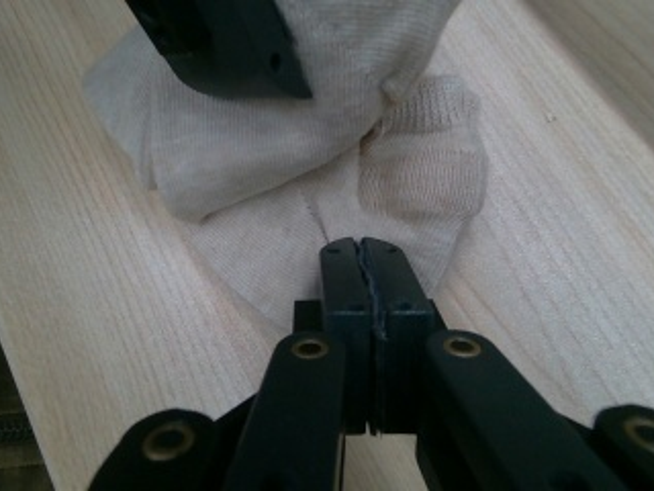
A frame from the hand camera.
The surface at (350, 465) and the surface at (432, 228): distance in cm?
5.8 cm
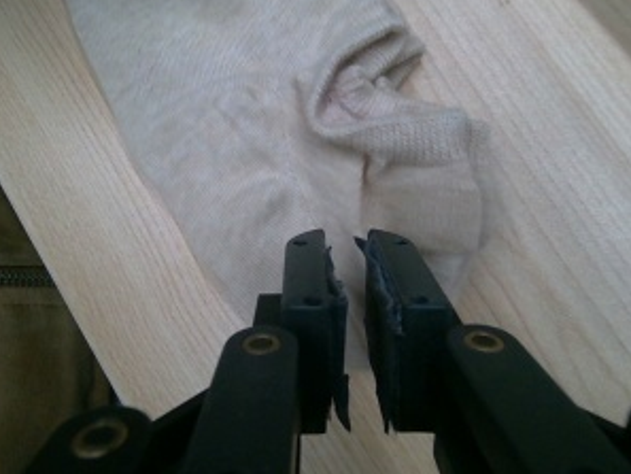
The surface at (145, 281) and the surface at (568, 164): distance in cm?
12.6 cm
